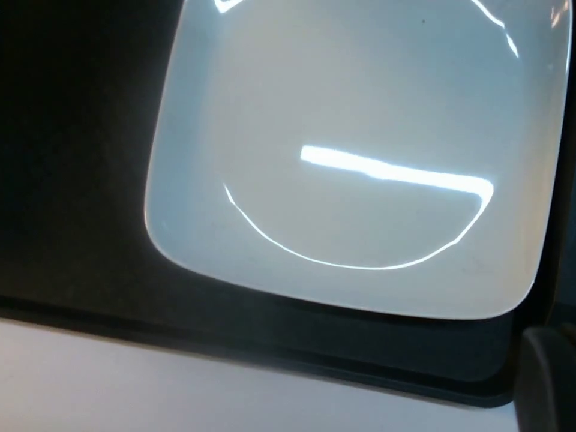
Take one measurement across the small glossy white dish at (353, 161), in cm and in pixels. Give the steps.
Real span ≈ 24.6 cm
Opposite edges: (157, 124), (555, 164)
Span in the image = √((555 - 157)² + (164 - 124)²) = 400 px
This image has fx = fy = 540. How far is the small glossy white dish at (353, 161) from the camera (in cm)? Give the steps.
Distance from the camera = focal length · real span / span in the image = 540 · 24.6 / 400 = 33.2 cm
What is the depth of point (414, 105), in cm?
34.8
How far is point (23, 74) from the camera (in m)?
0.339
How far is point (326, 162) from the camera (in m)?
0.341
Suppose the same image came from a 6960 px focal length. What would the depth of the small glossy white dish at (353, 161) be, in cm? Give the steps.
Distance from the camera = focal length · real span / span in the image = 6960 · 24.6 / 400 = 428.0 cm
